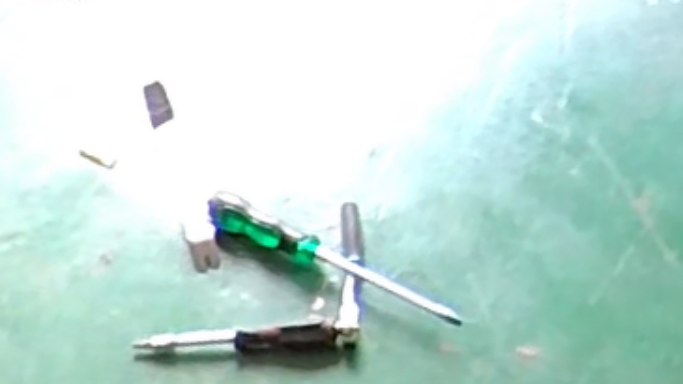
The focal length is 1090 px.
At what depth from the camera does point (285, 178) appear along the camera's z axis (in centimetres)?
106.1

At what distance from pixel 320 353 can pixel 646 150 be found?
0.40 metres

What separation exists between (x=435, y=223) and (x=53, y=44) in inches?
17.70

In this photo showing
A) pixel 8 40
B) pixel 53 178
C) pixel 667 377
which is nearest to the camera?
pixel 667 377

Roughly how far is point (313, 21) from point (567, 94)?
0.980 ft

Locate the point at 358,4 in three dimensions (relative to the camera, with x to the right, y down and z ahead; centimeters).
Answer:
(2.0, -21.8, 127.5)

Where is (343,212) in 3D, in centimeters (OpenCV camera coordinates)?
(0.2, 1.9, 103.4)

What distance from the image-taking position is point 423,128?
1.12 meters

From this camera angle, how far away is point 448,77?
1.17 metres

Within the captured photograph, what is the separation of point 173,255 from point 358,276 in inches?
6.78

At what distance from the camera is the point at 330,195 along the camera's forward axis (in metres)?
1.05

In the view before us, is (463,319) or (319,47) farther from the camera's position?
(319,47)

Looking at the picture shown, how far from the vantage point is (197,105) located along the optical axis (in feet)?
3.68

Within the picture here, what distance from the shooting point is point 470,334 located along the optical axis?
961 millimetres

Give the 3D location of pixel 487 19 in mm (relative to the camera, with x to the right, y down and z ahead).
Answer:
(167, -197, 1241)

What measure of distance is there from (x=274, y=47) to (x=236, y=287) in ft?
0.99

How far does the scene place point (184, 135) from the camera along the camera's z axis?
1096mm

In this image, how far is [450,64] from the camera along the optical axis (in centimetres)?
118.4

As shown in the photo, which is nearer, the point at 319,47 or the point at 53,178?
the point at 53,178

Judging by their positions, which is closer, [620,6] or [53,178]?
[53,178]

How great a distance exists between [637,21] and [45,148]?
0.62 meters

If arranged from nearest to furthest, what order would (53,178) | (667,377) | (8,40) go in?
(667,377) → (53,178) → (8,40)

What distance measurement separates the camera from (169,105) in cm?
111.5
